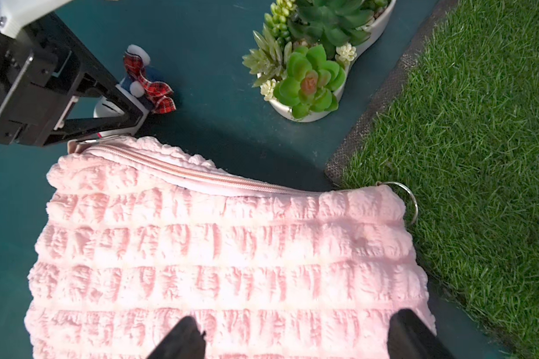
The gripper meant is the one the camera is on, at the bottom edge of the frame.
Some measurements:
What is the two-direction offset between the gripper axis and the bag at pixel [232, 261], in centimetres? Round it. left by 4, down by 6
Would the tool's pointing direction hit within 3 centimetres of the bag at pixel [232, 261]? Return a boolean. false
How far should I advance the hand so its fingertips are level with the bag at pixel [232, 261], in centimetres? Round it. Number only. 10
